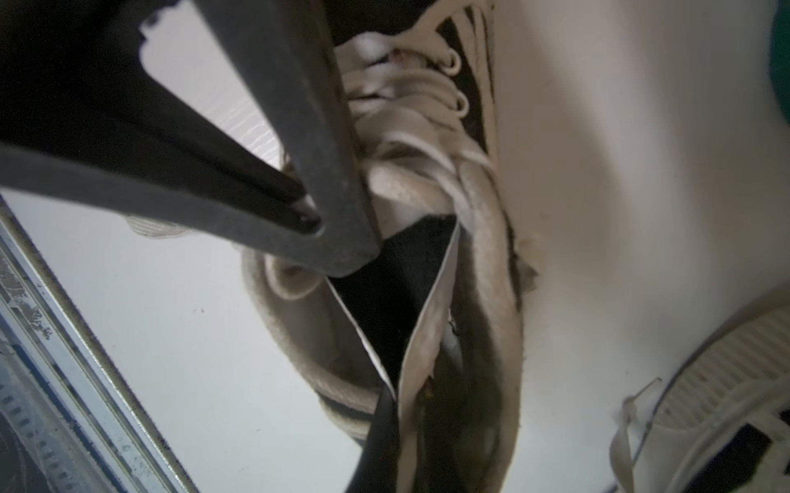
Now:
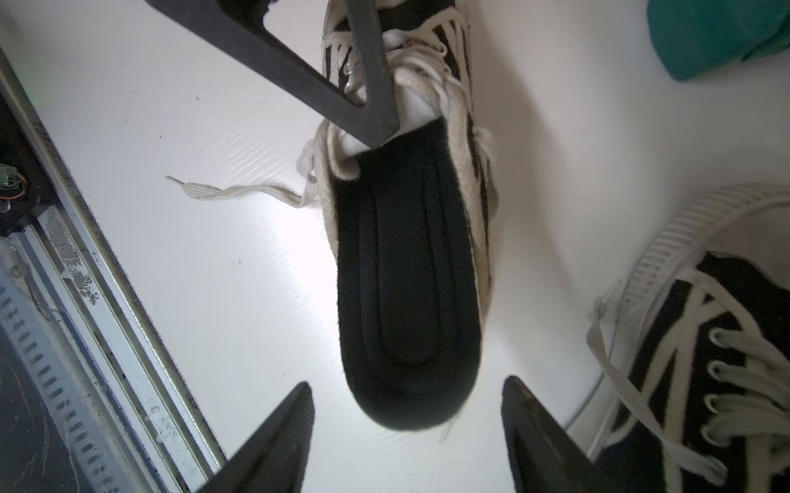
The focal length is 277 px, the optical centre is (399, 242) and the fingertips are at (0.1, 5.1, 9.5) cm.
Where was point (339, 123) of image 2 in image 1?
[277, 254]
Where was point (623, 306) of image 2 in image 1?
[660, 415]
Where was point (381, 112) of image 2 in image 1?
[348, 237]
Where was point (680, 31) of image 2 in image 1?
out of view
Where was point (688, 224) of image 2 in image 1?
[774, 344]
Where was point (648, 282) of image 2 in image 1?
[703, 407]
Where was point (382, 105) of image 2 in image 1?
[348, 229]
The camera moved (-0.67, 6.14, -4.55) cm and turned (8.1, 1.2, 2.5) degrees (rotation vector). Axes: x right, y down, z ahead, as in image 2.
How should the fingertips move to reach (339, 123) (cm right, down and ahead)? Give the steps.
In image 1: (277, 254)
Lens distortion: small
With the camera's turn undone = (277, 254) rotated by (-8.1, -1.2, -2.5) degrees = (269, 300)
Disparity in y = 300 - 123 = 177 px
Pixels from centre = 300 - 242 = 58 px
Depth = (focal length * move down - pixels from centre * move ahead) / disparity = (277 * 6.14 - 58 * (-4.55)) / 177 = (1700.78 - (-263.9)) / 177 = 1964.68 / 177 = 11.1 cm
Right of the camera: about -2.4 cm
Down from the camera: about -4.5 cm
Offset = (right, down, depth) - fingertips = (-2.4, -4.5, 11.1) - (0.1, 5.1, 9.5) = (-2.5, -9.6, 1.6) cm
Would closing now pinch that exact spot? no
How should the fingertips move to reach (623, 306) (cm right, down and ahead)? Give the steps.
In image 1: (660, 415)
Lens distortion: small
With the camera's turn undone = (660, 415) rotated by (-8.1, -1.2, -2.5) degrees = (684, 458)
Disparity in y = 458 - 306 = 152 px
Pixels from centre = 458 - 242 = 216 px
Depth = (focal length * move down - pixels from centre * move ahead) / disparity = (277 * 6.14 - 216 * (-4.55)) / 152 = (1700.78 - (-982.8)) / 152 = 2683.58 / 152 = 17.7 cm
Right of the camera: about 14.3 cm
Down from the camera: about 3.8 cm
Offset = (right, down, depth) - fingertips = (14.3, 3.8, 17.7) - (0.1, 5.1, 9.5) = (14.2, -1.3, 8.2) cm
Would closing now pinch that exact spot? no
